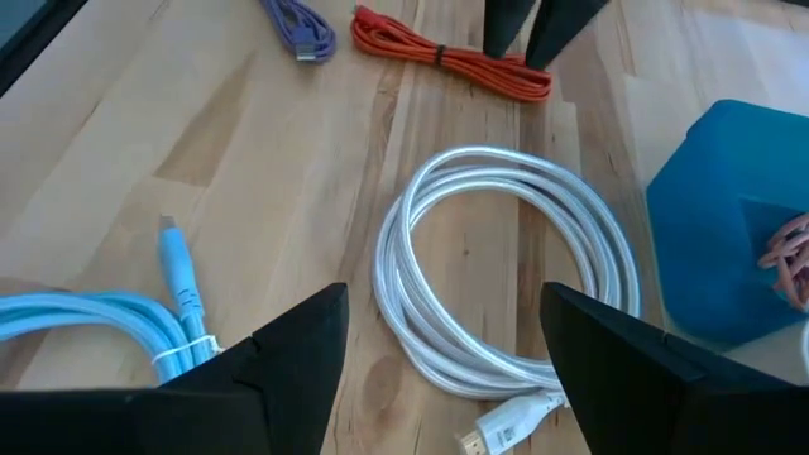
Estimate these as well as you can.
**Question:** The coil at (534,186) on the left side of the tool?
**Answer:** No

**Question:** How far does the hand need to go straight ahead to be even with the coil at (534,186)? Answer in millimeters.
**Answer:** 155 mm

